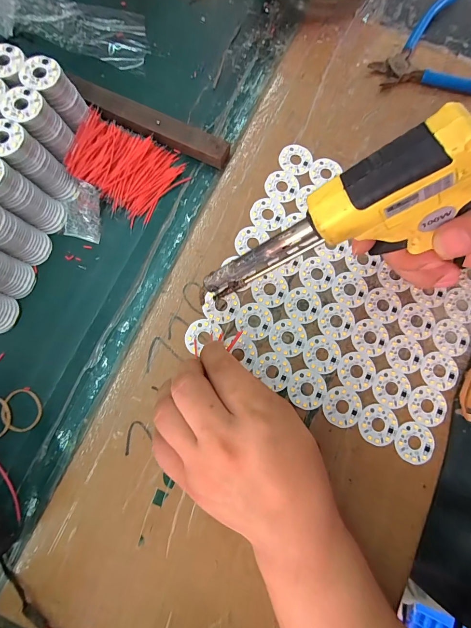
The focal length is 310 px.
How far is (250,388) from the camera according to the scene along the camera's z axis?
0.599 ft

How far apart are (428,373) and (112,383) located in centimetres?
25.6

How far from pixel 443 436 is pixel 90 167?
0.368 m

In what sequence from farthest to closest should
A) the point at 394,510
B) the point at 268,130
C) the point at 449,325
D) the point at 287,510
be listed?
the point at 268,130 > the point at 449,325 > the point at 394,510 > the point at 287,510

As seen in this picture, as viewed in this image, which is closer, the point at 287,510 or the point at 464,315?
the point at 287,510

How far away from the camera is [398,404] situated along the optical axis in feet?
0.815

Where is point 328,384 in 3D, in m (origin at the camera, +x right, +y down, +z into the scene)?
(0.075, 0.056, 0.250)

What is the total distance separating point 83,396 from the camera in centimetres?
24.4

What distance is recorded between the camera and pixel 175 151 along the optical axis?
0.287 m

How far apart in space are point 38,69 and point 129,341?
0.225 meters

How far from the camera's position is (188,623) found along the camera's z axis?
0.216 m

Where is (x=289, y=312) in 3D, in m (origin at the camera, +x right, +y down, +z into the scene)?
(0.045, -0.002, 0.260)

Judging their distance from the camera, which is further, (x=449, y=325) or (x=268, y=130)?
(x=268, y=130)

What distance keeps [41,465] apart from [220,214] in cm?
24.7

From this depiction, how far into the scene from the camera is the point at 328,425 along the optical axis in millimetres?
246

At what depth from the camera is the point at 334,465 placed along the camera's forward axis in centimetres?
23.8

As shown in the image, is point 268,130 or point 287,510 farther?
point 268,130

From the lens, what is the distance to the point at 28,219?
254 mm

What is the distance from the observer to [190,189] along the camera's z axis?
0.281m

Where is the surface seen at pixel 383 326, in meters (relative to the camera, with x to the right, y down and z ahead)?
(0.124, 0.010, 0.260)

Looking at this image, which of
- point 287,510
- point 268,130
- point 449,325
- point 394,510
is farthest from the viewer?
point 268,130

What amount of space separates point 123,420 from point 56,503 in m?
0.074

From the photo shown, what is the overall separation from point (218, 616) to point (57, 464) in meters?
0.159
